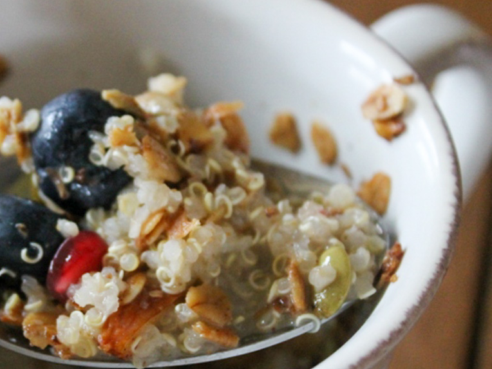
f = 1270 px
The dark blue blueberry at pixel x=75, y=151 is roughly 1.7 centimetres across.
